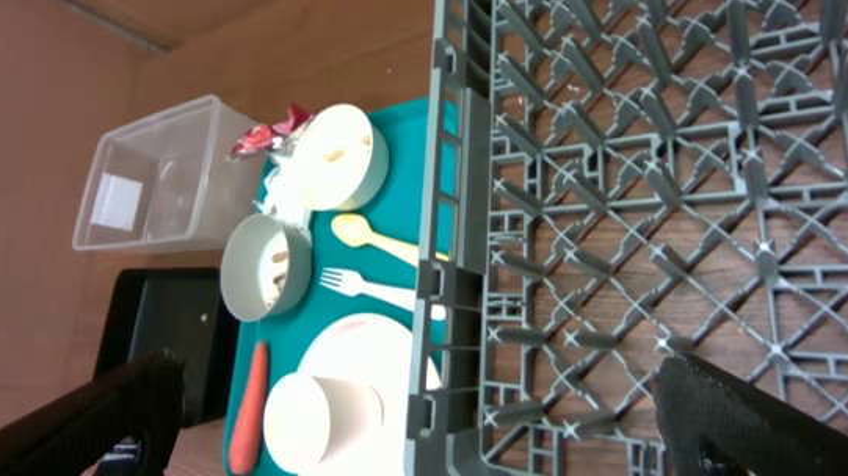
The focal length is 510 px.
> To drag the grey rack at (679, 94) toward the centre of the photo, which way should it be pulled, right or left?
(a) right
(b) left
(b) left
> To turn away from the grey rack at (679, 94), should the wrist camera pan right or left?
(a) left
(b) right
(a) left
